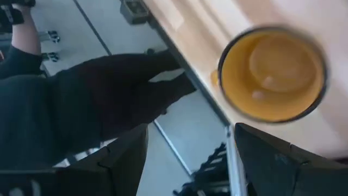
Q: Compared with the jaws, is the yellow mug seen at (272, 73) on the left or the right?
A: right
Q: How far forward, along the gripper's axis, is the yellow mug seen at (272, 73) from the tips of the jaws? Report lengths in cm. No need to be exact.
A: 17
